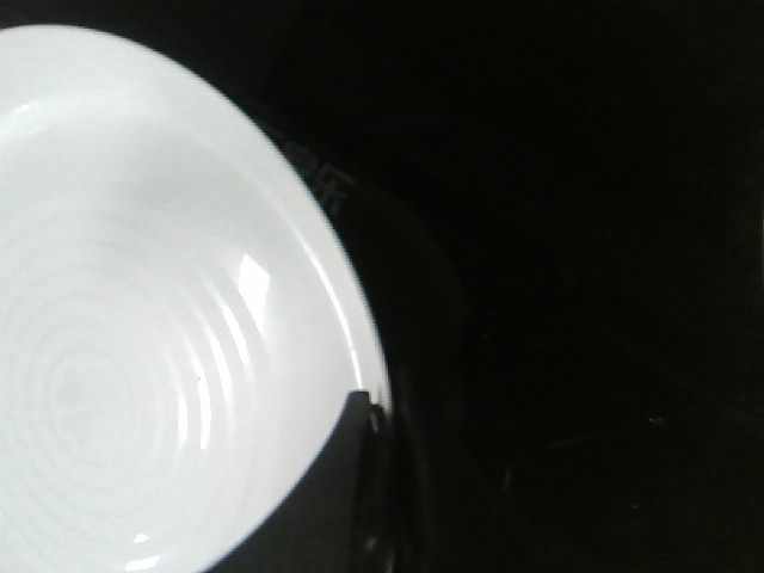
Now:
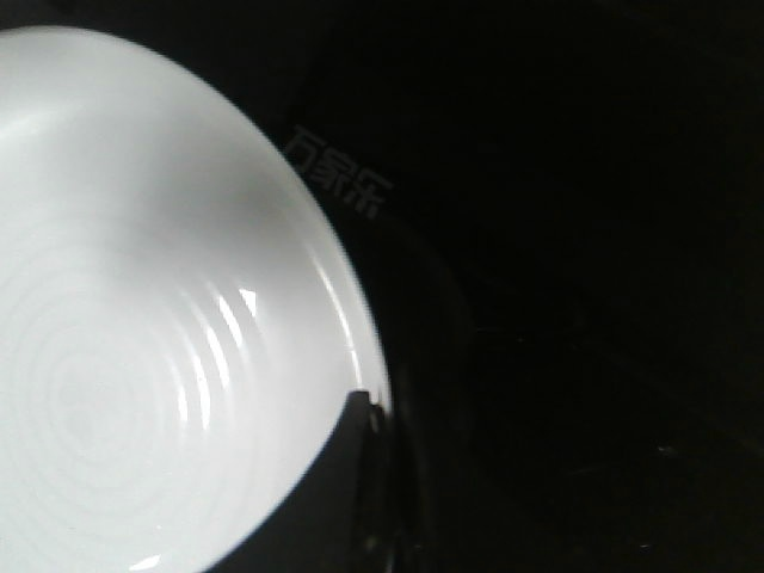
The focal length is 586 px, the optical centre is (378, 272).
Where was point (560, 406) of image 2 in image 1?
[525, 407]
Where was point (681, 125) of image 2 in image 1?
[652, 120]
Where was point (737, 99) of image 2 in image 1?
[710, 92]
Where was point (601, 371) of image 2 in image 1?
[565, 373]
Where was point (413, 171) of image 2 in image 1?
[377, 165]
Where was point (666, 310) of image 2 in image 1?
[632, 311]
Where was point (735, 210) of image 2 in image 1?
[705, 209]
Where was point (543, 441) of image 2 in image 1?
[508, 442]
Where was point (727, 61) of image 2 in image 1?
[702, 51]
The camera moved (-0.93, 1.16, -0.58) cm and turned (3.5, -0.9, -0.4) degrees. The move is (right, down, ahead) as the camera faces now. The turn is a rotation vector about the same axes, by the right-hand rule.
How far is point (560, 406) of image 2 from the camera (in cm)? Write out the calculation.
In image 1: (525, 407)
Lens distortion: small
With the camera's turn undone = (525, 407) rotated by (-3.5, 0.9, 0.4) degrees = (536, 447)
Disparity in y = 447 - 406 = 41 px
Pixels from centre = 447 - 272 = 175 px
Depth = (focal length * move down - pixels from centre * move ahead) / disparity = (586 * 1.16 - 175 * (-0.58)) / 41 = (679.76 - (-101.5)) / 41 = 781.26 / 41 = 19.1 cm
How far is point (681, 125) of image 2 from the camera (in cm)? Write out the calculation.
In image 1: (652, 120)
Lens distortion: small
With the camera's turn undone = (652, 120) rotated by (-3.5, 0.9, 0.4) degrees = (660, 159)
Disparity in y = 159 - 125 = 34 px
Pixels from centre = 159 - 272 = -113 px
Depth = (focal length * move down - pixels from centre * move ahead) / disparity = (586 * 1.16 - (-113) * (-0.58)) / 34 = (679.76 - 65.54) / 34 = 614.22 / 34 = 18.1 cm
